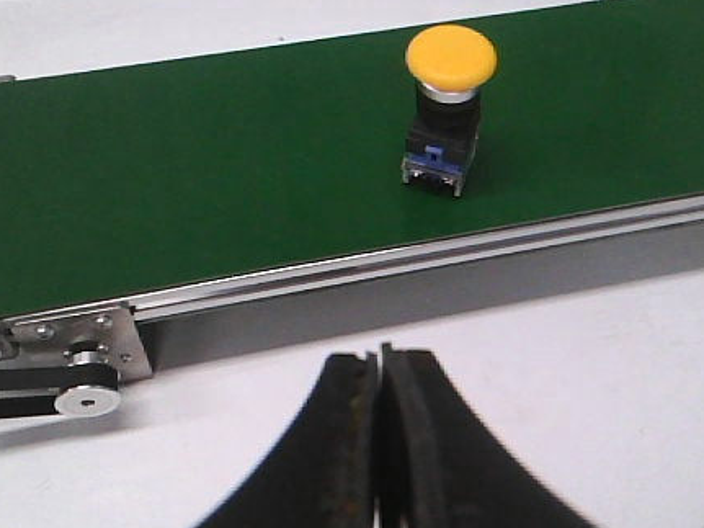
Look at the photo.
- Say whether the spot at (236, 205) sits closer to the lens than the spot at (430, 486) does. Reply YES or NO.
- NO
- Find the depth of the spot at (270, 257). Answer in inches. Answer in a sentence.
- The z-distance from the camera to the spot at (270, 257) is 14.5 in.
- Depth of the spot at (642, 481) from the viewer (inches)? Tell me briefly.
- The depth of the spot at (642, 481) is 14.9 in.
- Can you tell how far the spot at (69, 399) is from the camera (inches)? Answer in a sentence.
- From the lens, the spot at (69, 399) is about 14.3 in away.
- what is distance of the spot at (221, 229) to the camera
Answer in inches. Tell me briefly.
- The spot at (221, 229) is at a depth of 14.9 in.
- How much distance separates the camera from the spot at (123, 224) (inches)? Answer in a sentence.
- Seen from the camera, the spot at (123, 224) lies at a depth of 14.9 in.
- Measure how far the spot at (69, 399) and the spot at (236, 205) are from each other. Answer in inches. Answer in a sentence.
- In the real scene, the spot at (69, 399) and the spot at (236, 205) are separated by 4.5 in, point to point.
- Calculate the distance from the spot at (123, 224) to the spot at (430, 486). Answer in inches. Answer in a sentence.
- Taking depth into account, the spot at (123, 224) and the spot at (430, 486) are 12.7 in apart.
